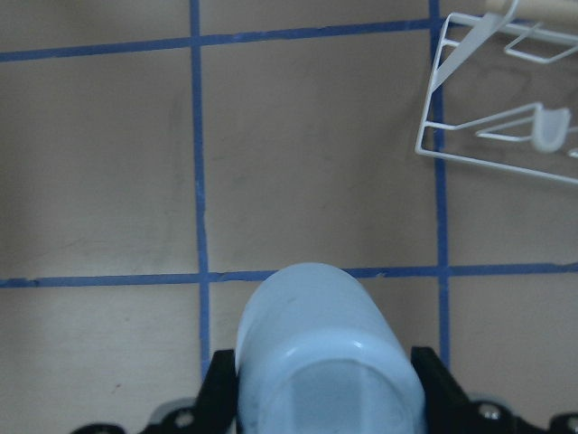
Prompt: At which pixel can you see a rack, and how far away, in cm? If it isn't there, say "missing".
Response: (506, 136), 40.0 centimeters

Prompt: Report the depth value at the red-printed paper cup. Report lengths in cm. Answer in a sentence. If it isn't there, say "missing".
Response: missing

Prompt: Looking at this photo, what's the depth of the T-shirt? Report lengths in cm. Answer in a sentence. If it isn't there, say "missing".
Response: missing

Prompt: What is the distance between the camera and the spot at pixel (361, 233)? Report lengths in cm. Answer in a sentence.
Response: The estimated depth of the spot at pixel (361, 233) from the camera is 41.2 centimeters.

